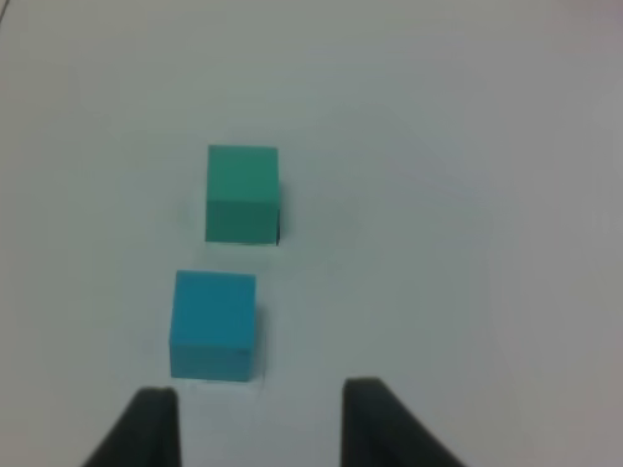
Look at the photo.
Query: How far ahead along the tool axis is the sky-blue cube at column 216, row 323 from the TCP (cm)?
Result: 22.0 cm
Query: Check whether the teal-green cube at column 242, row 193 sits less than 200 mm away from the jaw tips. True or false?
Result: False
